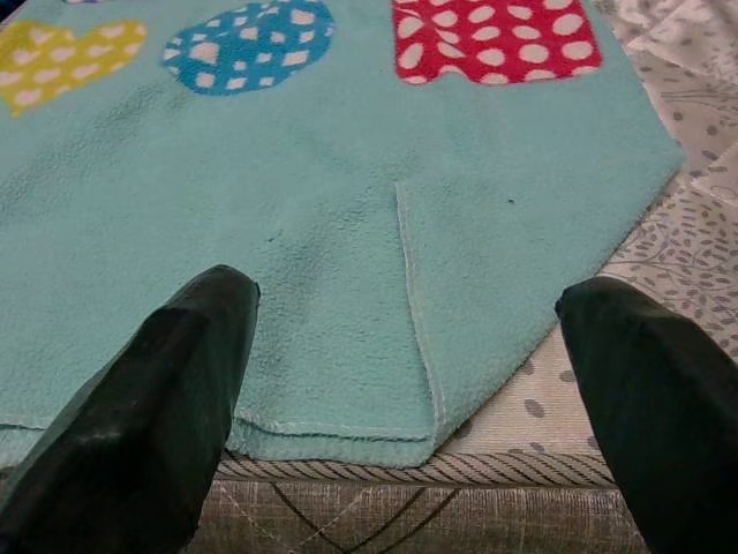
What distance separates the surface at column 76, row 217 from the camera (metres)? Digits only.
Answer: 0.25
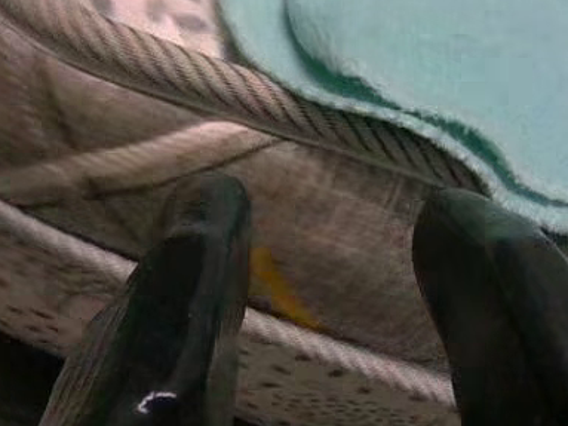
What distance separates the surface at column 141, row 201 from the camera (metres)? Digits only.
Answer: 0.17
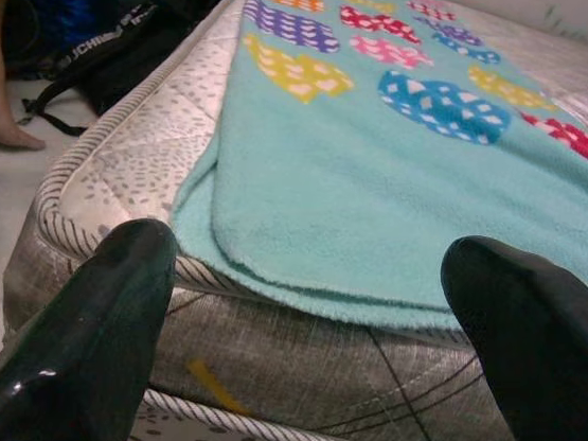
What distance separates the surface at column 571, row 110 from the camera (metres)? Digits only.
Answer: 0.65
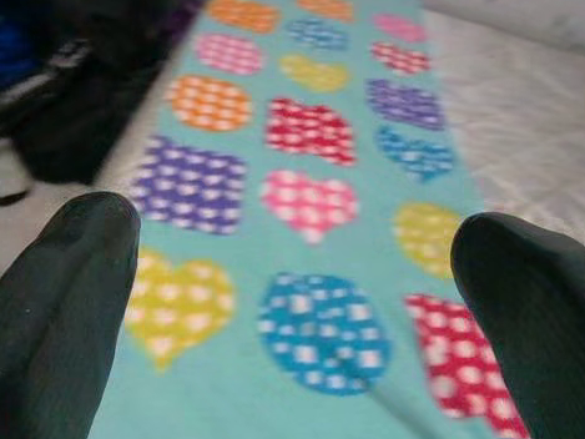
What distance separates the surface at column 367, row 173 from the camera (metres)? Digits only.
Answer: 0.72
